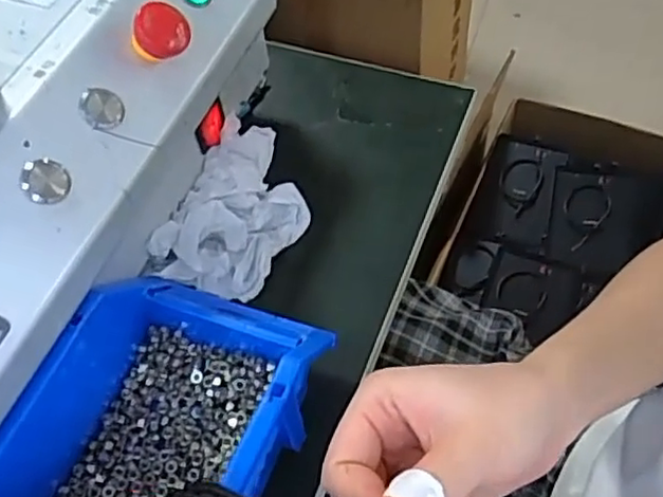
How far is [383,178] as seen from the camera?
51.2 centimetres

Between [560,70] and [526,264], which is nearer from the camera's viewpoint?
[526,264]

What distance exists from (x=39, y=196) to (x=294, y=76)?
270mm

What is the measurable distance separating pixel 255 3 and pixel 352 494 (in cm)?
30.3

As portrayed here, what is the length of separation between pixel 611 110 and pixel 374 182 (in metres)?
1.557

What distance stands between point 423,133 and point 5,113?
0.931ft

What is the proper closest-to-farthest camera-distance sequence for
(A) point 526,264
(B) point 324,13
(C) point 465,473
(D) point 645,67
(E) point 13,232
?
(C) point 465,473, (E) point 13,232, (A) point 526,264, (B) point 324,13, (D) point 645,67

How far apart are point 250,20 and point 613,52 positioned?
1.625m

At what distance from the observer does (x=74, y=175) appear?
34.0 centimetres

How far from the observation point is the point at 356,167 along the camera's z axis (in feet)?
1.706

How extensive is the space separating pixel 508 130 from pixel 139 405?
0.860 m

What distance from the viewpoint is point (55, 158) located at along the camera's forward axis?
0.338 meters

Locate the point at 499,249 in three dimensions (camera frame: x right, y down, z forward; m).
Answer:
(0.246, 0.001, 1.005)

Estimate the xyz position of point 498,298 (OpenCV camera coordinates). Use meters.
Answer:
(0.238, 0.072, 0.979)

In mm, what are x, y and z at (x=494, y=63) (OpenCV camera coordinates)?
(422, -478, 1783)

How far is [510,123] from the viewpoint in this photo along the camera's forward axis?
1.108 meters

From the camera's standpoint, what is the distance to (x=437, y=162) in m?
0.492

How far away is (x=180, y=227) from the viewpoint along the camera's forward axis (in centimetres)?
43.1

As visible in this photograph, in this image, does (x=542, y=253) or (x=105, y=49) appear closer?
(x=105, y=49)

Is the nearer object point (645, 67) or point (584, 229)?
point (584, 229)

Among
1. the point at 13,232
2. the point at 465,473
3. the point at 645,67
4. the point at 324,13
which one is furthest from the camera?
the point at 645,67

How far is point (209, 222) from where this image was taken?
434mm

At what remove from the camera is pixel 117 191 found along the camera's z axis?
351mm
